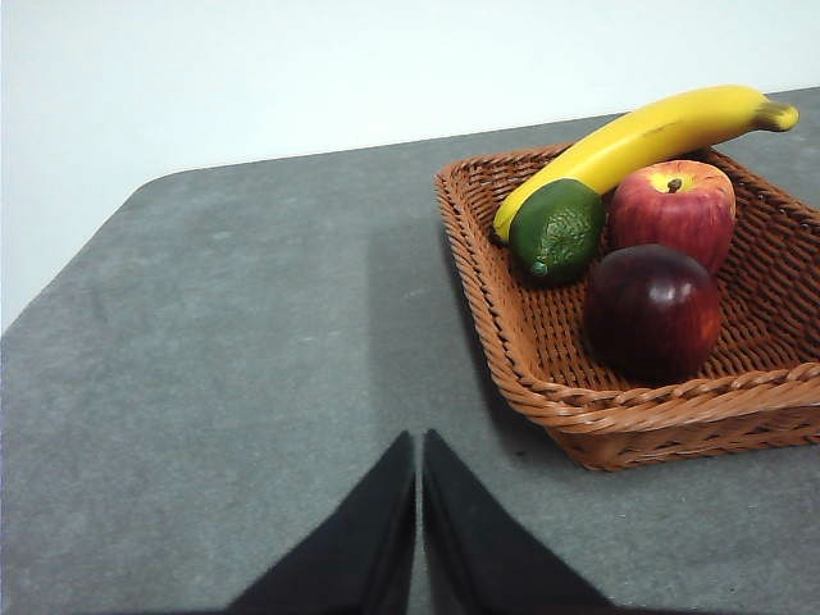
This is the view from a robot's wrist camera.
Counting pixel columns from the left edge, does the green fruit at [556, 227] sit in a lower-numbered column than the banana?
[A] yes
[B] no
A
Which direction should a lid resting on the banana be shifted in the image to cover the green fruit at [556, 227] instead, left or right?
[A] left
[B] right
A
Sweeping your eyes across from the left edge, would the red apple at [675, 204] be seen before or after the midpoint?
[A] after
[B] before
A
